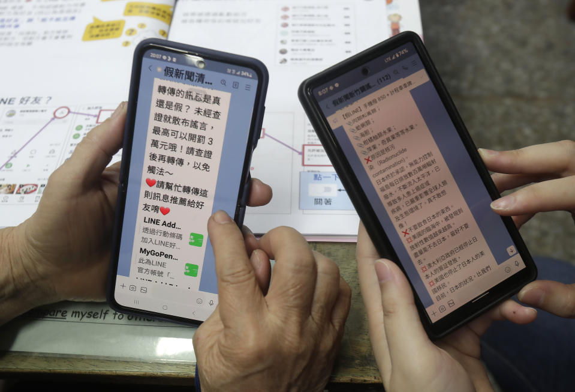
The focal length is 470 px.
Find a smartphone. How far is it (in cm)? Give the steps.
Location: (418, 180)
Opposite edges: (353, 56), (485, 310)
Size in pixels = √((485 − 353)² + (310 − 56)²) = 286 px
Real size ≈ 16.0 cm
Depth = focal length × real size ÷ size in pixels = 470 × 16.0 ÷ 286 = 26.3 cm
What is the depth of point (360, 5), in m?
0.385
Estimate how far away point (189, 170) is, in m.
0.268
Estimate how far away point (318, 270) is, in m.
0.245
